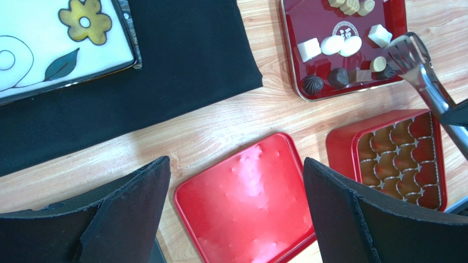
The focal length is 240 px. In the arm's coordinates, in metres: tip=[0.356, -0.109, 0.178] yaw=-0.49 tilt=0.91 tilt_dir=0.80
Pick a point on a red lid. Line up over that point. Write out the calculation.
Red lid: pixel (241, 202)
Spot straight below the gripper: (193, 146)
Offset right in the image ≈ 0.068 m
Offset up in the image ≈ -0.081 m
Image right, in the arm's axes = (cos(yaw), sin(yaw)) = (cos(-0.49), sin(-0.49)) = (0.882, -0.471)
Image up, in the arm's axes = (-sin(yaw), cos(yaw)) = (0.471, 0.882)
Move = offset right * image right + offset up * image up = 0.068 * (0.882, -0.471) + (-0.081) * (0.471, 0.882) = (0.022, -0.103) m
New position = tip + move = (0.356, -0.109) + (0.022, -0.103) = (0.378, -0.212) m
Distance to move = sqrt(0.022^2 + (-0.103)^2) = 0.105 m
Lined up before moving (within 0.02 m)? 0.105 >= 0.02, so no
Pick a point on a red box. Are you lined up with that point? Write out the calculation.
Red box: pixel (385, 152)
Spot straight below the gripper: (193, 146)
Offset right in the image ≈ 0.296 m
Offset up in the image ≈ -0.012 m
Image right, in the arm's axes = (cos(yaw), sin(yaw)) = (cos(-0.49), sin(-0.49)) = (0.882, -0.471)
Image up, in the arm's axes = (-sin(yaw), cos(yaw)) = (0.471, 0.882)
Move = offset right * image right + offset up * image up = 0.296 * (0.882, -0.471) + (-0.012) * (0.471, 0.882) = (0.255, -0.150) m
New position = tip + move = (0.356, -0.109) + (0.255, -0.150) = (0.611, -0.259) m
Distance to move = sqrt(0.255^2 + (-0.150)^2) = 0.296 m
Lined up (within 0.02 m)? 0.296 >= 0.02, so no
